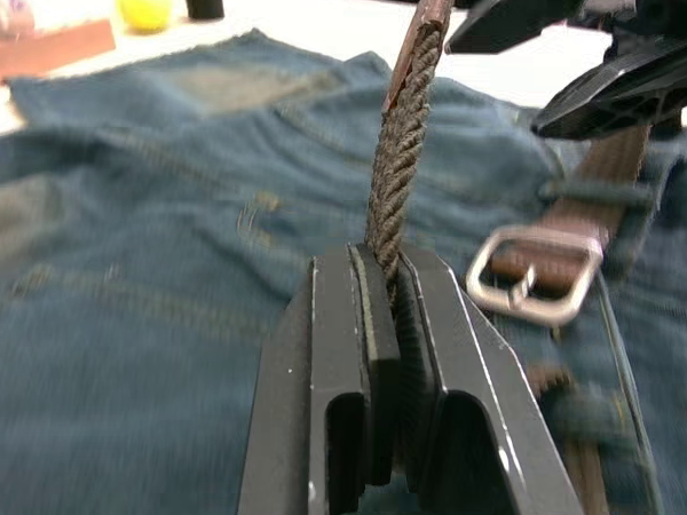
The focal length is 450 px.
Compute the depth of the surface at (315, 80) in camera coordinates. Round it.
Roughly 0.42 metres.
Compute the depth of the surface at (101, 366) in camera coordinates. Round it.
Roughly 0.18 metres.
Compute the depth of the surface at (102, 191) in camera coordinates. Round it.
Roughly 0.26 metres.
Compute the depth of the surface at (191, 125) in camera coordinates. Round it.
Roughly 0.32 metres.
Compute the depth of the surface at (529, 166) in camera coordinates. Round it.
Roughly 0.28 metres.
